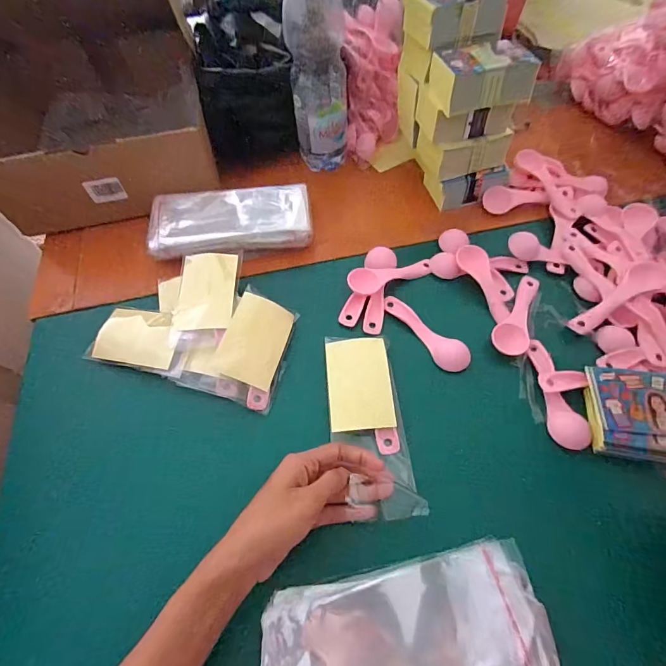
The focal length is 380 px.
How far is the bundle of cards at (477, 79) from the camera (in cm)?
40.9
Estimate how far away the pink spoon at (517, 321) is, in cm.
41.2
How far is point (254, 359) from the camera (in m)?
0.384
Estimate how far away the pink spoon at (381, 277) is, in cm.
43.9
